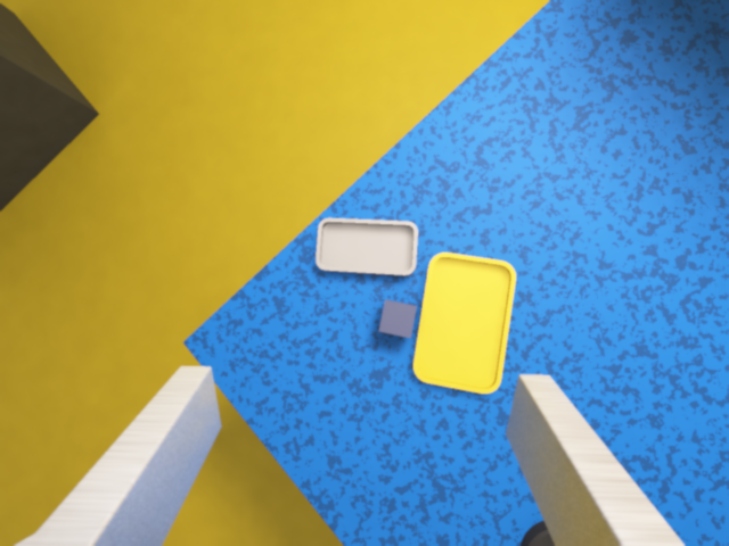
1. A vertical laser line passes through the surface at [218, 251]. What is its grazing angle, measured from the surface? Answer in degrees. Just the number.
90
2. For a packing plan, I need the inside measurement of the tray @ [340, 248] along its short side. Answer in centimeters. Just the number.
6
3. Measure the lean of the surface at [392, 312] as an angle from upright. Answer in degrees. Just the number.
90
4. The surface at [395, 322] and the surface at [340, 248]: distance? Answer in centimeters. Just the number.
13
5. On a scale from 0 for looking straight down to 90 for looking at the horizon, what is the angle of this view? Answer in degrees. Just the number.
8
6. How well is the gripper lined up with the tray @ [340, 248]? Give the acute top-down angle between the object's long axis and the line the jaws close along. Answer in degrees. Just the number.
3
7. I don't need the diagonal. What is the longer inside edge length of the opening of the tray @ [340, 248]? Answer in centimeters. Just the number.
12
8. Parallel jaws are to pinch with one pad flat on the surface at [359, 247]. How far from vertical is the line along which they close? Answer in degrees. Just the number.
0
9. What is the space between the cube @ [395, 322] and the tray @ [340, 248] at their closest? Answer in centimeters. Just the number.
3
